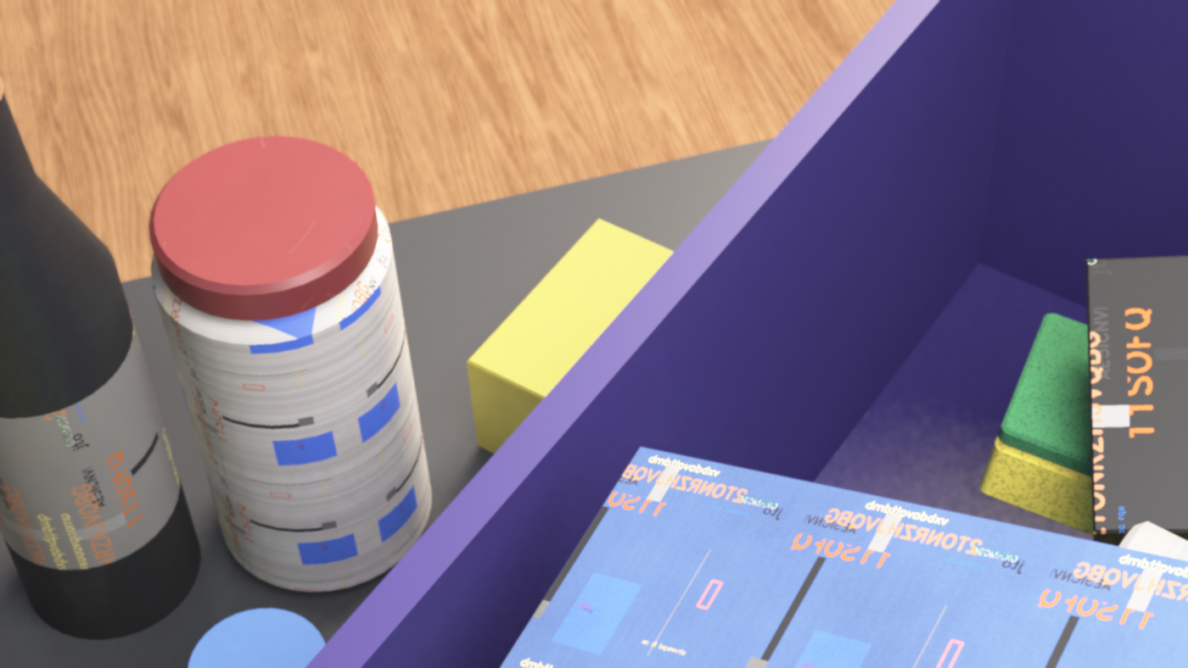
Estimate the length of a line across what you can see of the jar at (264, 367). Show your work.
Physical span ≈ 7.1 cm
Endpoints: (180, 382), (407, 344)
Span in the image = √((407 - 180)² + (382 - 344)²) = 230 px
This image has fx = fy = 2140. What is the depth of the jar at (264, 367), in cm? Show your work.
Distance from the camera = focal length × physical span / span in the image = 2140 × 7.1 / 230 = 66.1 cm
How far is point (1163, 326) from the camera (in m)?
0.59
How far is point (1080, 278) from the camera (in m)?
0.78
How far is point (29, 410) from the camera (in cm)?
62.6
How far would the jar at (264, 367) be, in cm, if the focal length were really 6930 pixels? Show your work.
Distance from the camera = focal length × physical span / span in the image = 6930 × 7.1 / 230 = 213.9 cm
